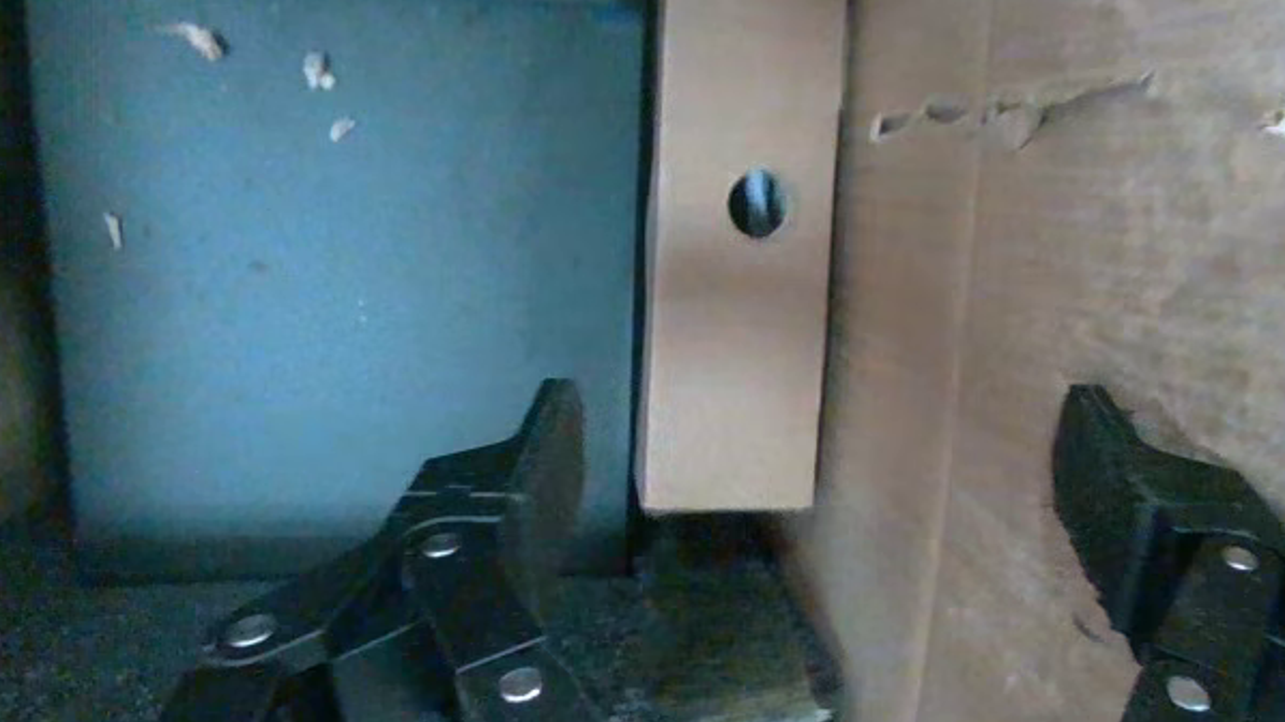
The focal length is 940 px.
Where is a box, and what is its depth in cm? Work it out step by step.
Position in the image: (744, 218)
Opposite edges: (652, 191), (830, 202)
Size in the image = √((830 - 652)² + (202 - 191)²) = 178 px
Actual size ≈ 4.7 cm
Distance from the camera = focal length × actual size / size in the image = 940 × 4.7 / 178 = 24.8 cm
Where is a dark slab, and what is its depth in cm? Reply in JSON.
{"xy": [325, 263], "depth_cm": 26.8}
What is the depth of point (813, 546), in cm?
27.2
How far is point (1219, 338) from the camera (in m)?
0.131
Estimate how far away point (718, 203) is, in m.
0.241
